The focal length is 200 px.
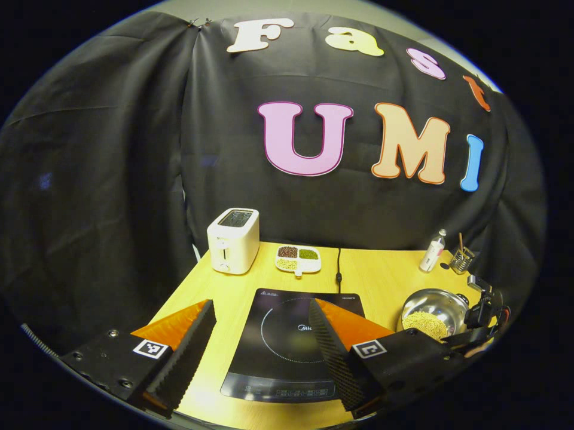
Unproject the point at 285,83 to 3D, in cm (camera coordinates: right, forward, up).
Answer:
(1.4, 52.2, 52.5)

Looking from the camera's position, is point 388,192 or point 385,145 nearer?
point 385,145

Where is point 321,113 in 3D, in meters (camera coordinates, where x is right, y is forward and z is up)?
(0.123, 0.542, 0.376)

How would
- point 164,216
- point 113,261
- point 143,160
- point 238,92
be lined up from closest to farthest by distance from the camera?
point 113,261 < point 143,160 < point 238,92 < point 164,216

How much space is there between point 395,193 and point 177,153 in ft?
2.808

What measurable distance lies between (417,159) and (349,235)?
41.5 centimetres

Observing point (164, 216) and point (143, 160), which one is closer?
point (143, 160)

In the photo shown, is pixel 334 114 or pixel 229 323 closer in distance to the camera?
pixel 229 323

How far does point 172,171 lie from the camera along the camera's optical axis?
643mm

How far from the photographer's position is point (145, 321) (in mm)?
502

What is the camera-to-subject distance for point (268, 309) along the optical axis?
1.200ft

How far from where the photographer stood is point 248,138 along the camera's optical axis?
62.2cm

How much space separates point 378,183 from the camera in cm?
60.6

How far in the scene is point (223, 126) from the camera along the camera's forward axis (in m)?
0.611

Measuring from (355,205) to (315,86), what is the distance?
1.619 ft

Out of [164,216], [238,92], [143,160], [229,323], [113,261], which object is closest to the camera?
[229,323]

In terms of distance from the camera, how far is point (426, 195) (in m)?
0.592

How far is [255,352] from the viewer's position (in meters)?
0.259

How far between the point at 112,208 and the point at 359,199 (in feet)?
2.662

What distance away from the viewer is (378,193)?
622 millimetres

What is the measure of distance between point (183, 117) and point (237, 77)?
11.21 inches

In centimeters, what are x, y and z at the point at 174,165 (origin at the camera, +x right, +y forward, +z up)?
(-44.4, 64.5, 23.0)

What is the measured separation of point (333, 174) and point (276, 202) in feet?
0.757
